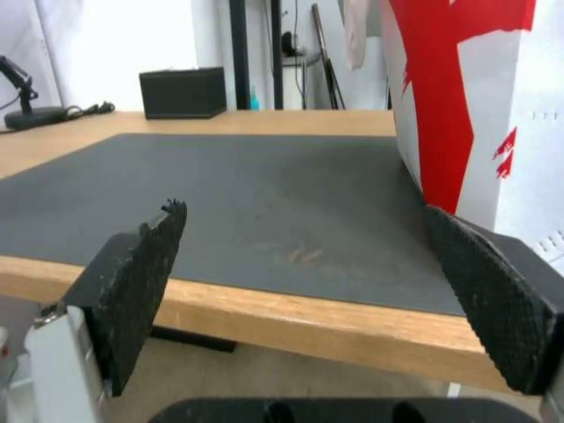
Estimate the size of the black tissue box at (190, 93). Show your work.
Actual size ≈ 22.6 cm
Edges: (143, 97), (225, 91)
Size in the image = √((225 - 143)² + (97 - 91)²) = 82 px
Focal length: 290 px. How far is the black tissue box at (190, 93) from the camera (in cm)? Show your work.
Distance = focal length · actual size / size in the image = 290 · 22.6 / 82 = 79.9 cm
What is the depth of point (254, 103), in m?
1.122
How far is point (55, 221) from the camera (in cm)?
34.2
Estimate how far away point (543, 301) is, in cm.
7.1
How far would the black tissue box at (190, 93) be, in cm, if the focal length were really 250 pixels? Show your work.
Distance = focal length · actual size / size in the image = 250 · 22.6 / 82 = 68.9 cm
